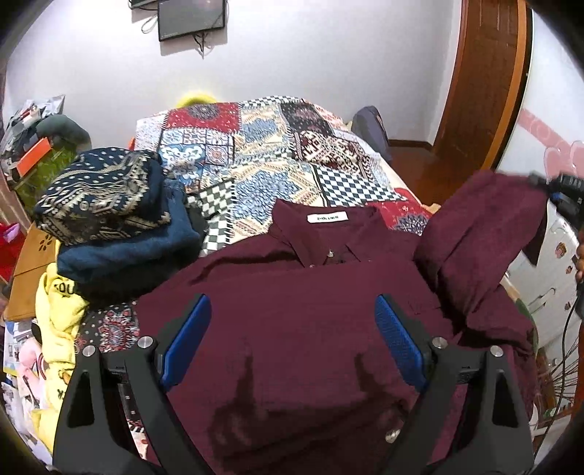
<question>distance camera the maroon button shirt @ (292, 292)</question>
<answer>263mm</answer>
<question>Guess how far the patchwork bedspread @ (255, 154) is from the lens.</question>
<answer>551mm</answer>
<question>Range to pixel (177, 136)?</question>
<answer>519mm</answer>
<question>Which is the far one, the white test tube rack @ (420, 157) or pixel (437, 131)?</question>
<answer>I'd need a view that shows the white test tube rack, and this one doesn't.</answer>
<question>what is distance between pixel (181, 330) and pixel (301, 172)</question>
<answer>408mm</answer>
